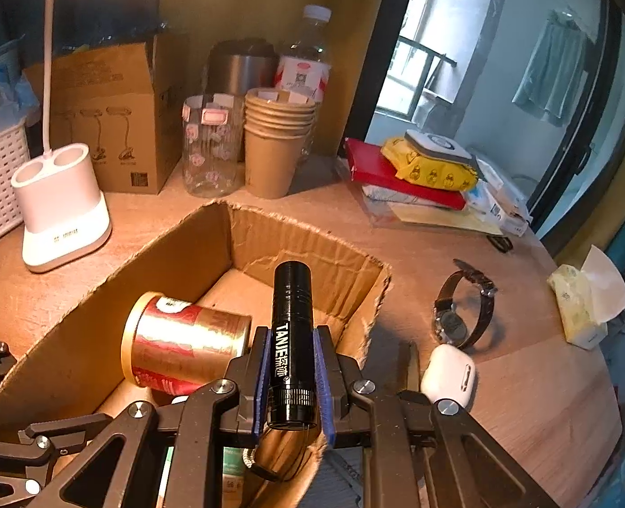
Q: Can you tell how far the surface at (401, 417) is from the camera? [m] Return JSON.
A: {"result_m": 0.063}
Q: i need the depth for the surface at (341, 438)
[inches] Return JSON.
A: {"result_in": 2.5}
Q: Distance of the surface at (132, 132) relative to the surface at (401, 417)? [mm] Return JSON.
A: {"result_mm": 302}
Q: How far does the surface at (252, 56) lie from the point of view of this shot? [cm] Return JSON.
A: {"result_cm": 25.3}
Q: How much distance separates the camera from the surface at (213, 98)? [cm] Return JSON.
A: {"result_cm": 25.6}
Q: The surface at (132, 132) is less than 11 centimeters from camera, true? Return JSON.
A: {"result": false}
